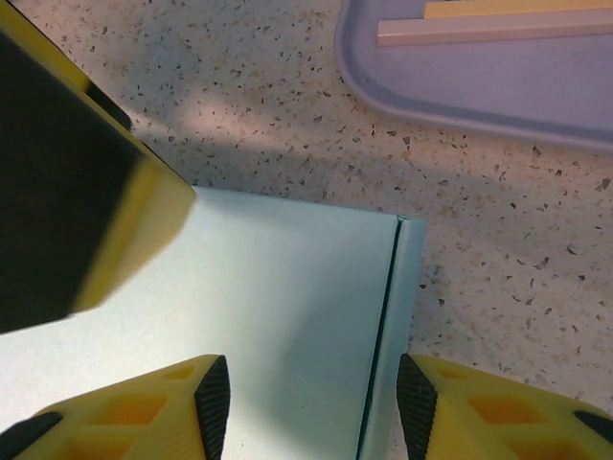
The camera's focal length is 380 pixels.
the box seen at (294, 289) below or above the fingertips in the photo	above
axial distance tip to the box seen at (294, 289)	2.3 cm
